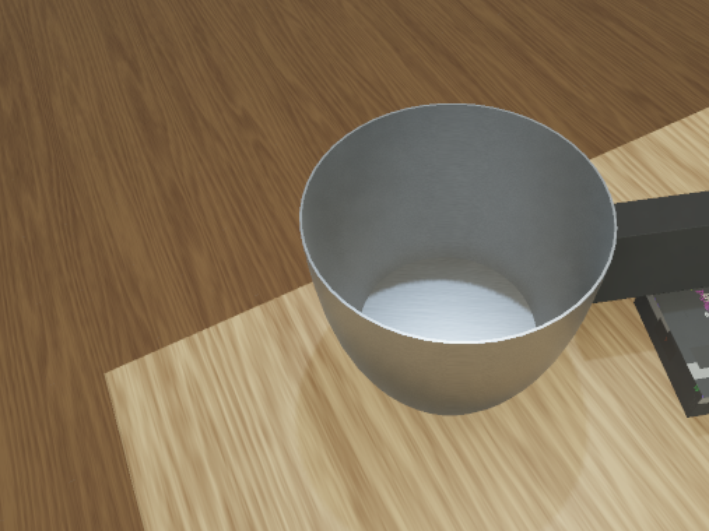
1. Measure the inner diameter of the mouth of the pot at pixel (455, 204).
0.18 m
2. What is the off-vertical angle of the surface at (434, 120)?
0°
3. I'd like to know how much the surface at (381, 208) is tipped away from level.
80°
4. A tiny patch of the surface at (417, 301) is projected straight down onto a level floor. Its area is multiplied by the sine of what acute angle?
90°
